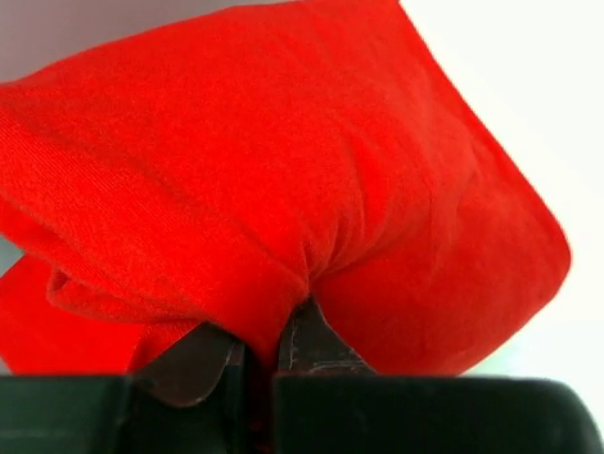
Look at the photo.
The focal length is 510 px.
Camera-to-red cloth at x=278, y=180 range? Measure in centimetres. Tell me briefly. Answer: Approximately 15.3 cm.
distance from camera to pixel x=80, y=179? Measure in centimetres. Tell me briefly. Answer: About 12.8 cm from the camera.
